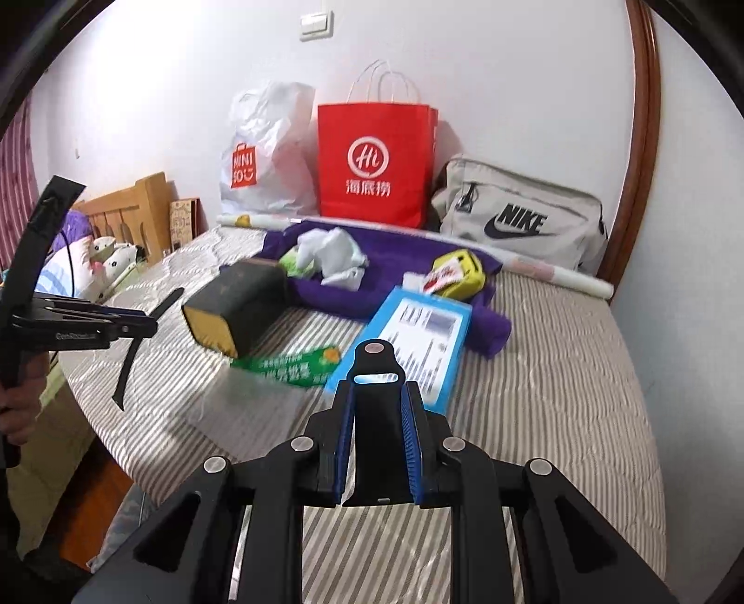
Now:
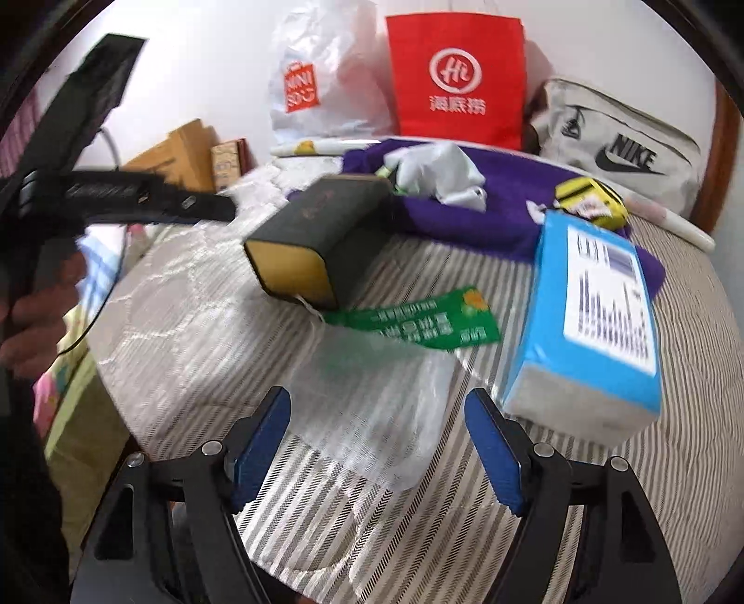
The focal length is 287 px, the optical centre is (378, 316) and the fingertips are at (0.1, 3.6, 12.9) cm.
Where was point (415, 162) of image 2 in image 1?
[309, 248]
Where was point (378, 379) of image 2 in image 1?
[256, 405]
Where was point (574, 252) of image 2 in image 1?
[395, 319]
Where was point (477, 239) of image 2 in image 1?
[347, 310]
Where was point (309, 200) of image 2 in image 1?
[228, 277]
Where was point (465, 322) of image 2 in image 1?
[320, 369]
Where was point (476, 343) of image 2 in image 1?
[323, 383]
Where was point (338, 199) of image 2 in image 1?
[245, 280]
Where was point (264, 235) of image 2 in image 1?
[194, 303]
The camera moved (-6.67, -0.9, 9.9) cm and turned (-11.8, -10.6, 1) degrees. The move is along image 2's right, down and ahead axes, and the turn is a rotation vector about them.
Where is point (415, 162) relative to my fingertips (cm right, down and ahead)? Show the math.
Match in image 1: (309, 248)
Lens distortion: too large to triangulate
Estimated depth ≈ 25.6 cm
Right of the camera ≈ 3.7 cm
Down from the camera ≈ -15.4 cm
From the fingertips = (right, down, depth) - fingertips = (3.7, -15.4, 25.6) - (0.1, 3.6, 12.9) = (3.6, -19.0, 12.7) cm
If I closed now, would that point be between the fingertips? no
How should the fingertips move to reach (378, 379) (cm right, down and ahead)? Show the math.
Match in image 1: (256, 405)
Lens distortion: too large to triangulate
Estimated depth ≈ 18.1 cm
Right of the camera = (x - centre x) × depth / focal length = (378 - 378) × 18.1 / 287 = 0.0 cm
Down from the camera = (y - centre y) × depth / focal length = (379 - 316) × 18.1 / 287 = 4.0 cm
From the fingertips = (right, down, depth) - fingertips = (0.0, 4.0, 18.1) - (0.1, 3.6, 12.9) = (-0.1, 0.4, 5.2) cm
If I closed now, would that point be between the fingertips? no
